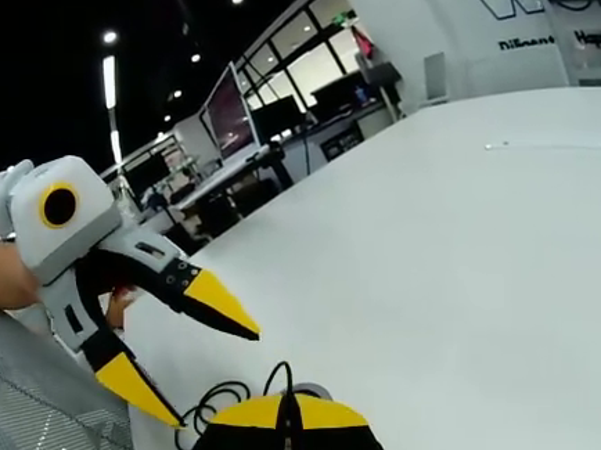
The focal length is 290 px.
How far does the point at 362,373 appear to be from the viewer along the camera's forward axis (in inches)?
6.30

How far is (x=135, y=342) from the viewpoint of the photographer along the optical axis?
339mm

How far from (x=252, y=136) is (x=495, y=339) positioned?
0.65 meters

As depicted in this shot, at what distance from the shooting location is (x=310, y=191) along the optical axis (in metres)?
0.58

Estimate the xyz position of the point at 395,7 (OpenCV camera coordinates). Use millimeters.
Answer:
(724, -1658, 1681)

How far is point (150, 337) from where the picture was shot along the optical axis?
1.097 ft

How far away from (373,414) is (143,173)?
3.44m

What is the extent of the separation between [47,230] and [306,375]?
188mm

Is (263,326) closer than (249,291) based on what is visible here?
Yes

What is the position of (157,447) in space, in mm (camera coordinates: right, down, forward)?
(-109, 169, 156)

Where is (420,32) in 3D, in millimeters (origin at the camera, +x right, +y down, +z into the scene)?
(877, -1422, 1675)

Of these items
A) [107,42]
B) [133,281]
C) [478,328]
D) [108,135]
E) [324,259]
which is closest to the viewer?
[478,328]

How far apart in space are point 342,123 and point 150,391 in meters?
2.13

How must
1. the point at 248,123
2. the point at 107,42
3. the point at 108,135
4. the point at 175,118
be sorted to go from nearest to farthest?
the point at 248,123 → the point at 107,42 → the point at 108,135 → the point at 175,118

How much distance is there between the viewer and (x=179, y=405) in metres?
0.20

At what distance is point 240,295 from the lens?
32.5 centimetres

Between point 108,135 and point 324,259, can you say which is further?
point 108,135

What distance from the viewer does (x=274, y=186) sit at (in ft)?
7.33

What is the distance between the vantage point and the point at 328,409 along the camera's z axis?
3.32 inches

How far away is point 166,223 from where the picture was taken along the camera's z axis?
322.1cm

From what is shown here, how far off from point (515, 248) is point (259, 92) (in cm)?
435.2

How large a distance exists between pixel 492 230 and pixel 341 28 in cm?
342.6

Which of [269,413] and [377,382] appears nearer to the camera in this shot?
[269,413]
